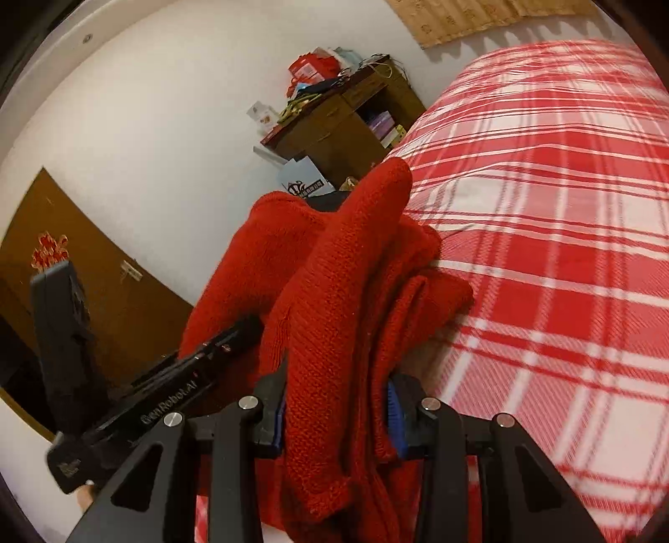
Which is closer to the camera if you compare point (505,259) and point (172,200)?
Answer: point (505,259)
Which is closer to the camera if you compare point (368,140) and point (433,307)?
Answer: point (433,307)
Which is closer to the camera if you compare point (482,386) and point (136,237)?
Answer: point (482,386)
